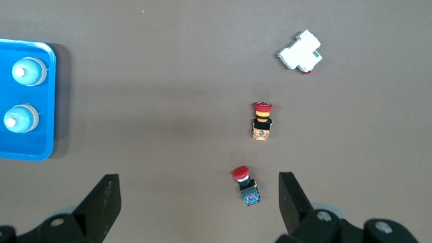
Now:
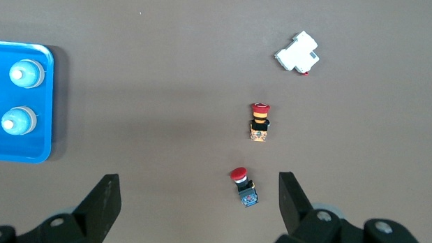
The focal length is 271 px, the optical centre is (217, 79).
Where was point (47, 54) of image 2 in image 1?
[50, 52]
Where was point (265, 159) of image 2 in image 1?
[267, 158]
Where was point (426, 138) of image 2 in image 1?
[429, 138]
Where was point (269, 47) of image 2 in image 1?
[271, 46]
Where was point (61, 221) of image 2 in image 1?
on the gripper
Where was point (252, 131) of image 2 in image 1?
[255, 130]
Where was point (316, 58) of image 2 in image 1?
[319, 57]
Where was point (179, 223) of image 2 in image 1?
[180, 221]
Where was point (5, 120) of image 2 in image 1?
[8, 118]
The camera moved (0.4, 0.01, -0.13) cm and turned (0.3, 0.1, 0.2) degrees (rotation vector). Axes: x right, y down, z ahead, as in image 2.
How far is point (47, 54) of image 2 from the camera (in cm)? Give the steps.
Same point in image 1: (50, 52)
Lens distortion: small
Corrected for the turn = (50, 52) rotated by (-0.3, -0.1, -0.2) degrees = (49, 54)
Parallax in x = 49 - 47 = 2 px, too small to triangulate
Depth ≈ 57.0 cm
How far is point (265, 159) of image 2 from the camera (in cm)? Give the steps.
Same point in image 1: (267, 158)
Lens distortion: small
Corrected for the turn = (267, 158) rotated by (-0.3, -0.1, -0.2) degrees = (267, 159)
Parallax in x = 267 - 265 = 2 px, too small to triangulate
Depth ≈ 60.5 cm
